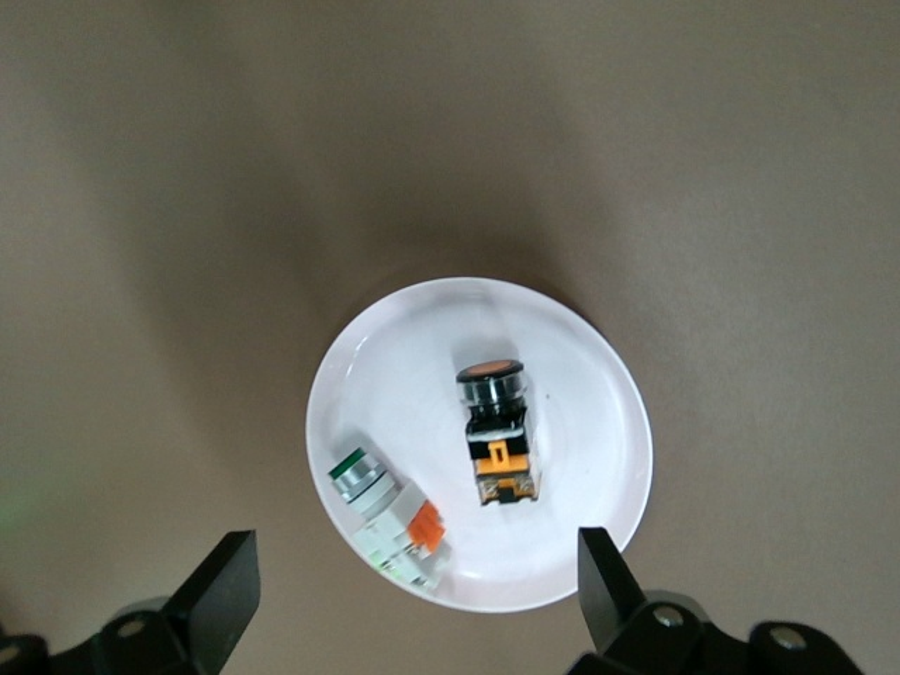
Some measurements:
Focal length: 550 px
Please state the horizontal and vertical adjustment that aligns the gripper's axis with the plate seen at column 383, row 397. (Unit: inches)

1.1 to the left and 0.4 up

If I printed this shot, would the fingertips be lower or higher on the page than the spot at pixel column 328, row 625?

higher

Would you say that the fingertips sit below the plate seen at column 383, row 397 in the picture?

yes

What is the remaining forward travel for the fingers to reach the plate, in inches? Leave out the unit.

5.7

